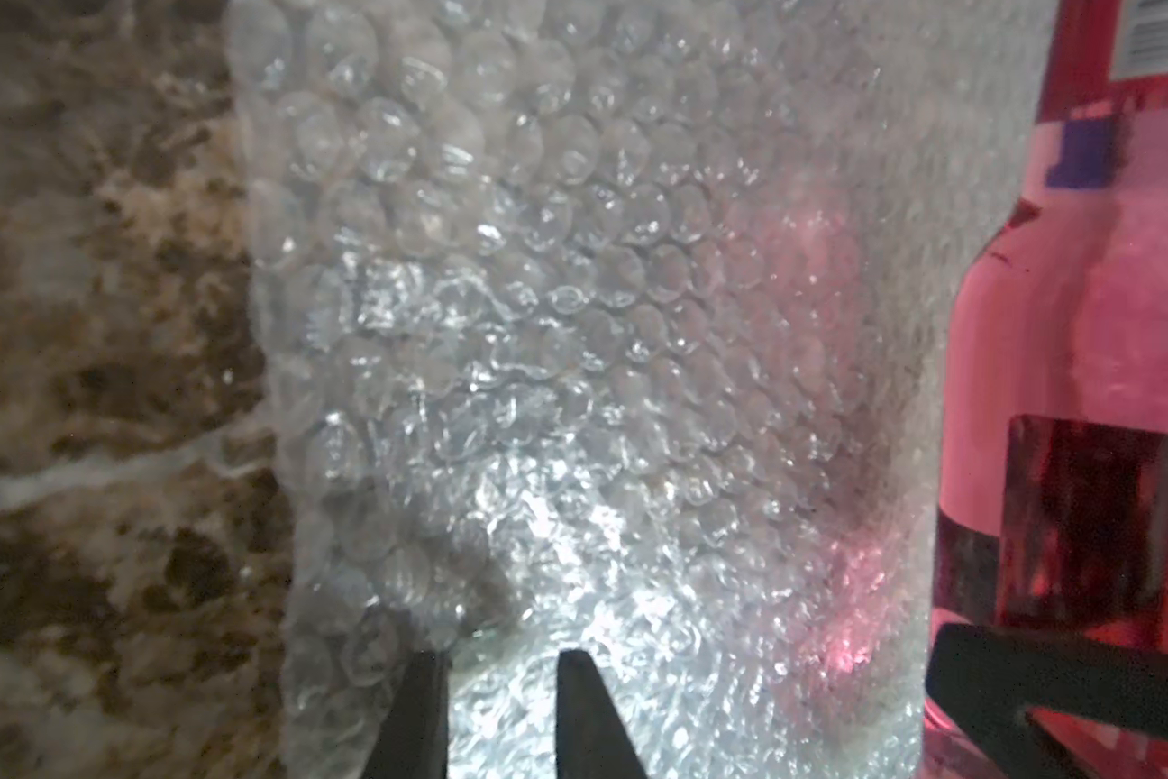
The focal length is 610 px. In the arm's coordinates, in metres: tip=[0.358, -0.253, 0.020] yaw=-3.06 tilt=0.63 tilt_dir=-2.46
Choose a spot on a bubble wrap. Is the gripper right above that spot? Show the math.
Bubble wrap: at (635, 56)
Going straight down, the gripper lands at: (475, 656)
Error right in the picture ≈ 0.031 m
Error up in the picture ≈ 0.094 m
Picture right, in the arm's axes = (cos(yaw), sin(yaw)) = (cos(-3.06), sin(-3.06)) = (-0.997, -0.082)
Picture up, in the arm's axes = (-sin(yaw), cos(yaw)) = (0.082, -0.997)
Move = error right * picture right + error up * picture up = 0.031 * (-0.997, -0.082) + 0.094 * (0.082, -0.997) = (-0.023, -0.096) m
New position = tip + move = (0.358, -0.253) + (-0.023, -0.096) = (0.335, -0.349) m
Distance to move = sqrt((-0.023)^2 + (-0.096)^2) = 0.099 m
Lined up (within 0.02 m)? 0.099 >= 0.02, so no
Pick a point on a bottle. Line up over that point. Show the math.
Bottle: at (1080, 453)
Going straight down, the gripper lands at: (475, 656)
Error right in the picture ≈ 0.091 m
Error up in the picture ≈ 0.032 m
Picture right, in the arm's axes = (cos(yaw), sin(yaw)) = (cos(-3.06), sin(-3.06)) = (-0.997, -0.082)
Picture up, in the arm's axes = (-sin(yaw), cos(yaw)) = (0.082, -0.997)
Move = error right * picture right + error up * picture up = 0.091 * (-0.997, -0.082) + 0.032 * (0.082, -0.997) = (-0.088, -0.039) m
New position = tip + move = (0.358, -0.253) + (-0.088, -0.039) = (0.270, -0.292) m
Distance to move = sqrt((-0.088)^2 + (-0.039)^2) = 0.096 m
Lined up before the move (within 0.02 m)? 0.096 >= 0.02, so no
